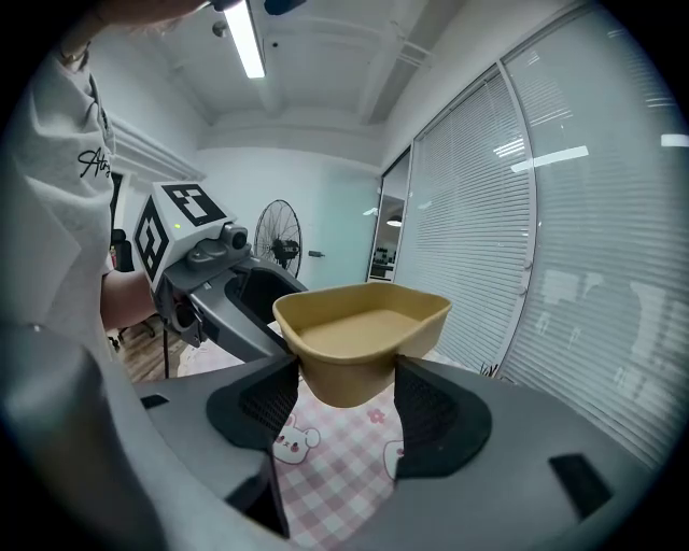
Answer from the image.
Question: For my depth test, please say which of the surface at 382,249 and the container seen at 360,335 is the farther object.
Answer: the surface at 382,249

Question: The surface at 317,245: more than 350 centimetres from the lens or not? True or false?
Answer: false

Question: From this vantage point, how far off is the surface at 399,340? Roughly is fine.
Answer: around 7 centimetres

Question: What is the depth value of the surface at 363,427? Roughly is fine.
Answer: around 23 centimetres

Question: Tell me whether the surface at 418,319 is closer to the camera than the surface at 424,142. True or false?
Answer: true

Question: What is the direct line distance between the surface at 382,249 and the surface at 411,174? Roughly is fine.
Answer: around 114 centimetres

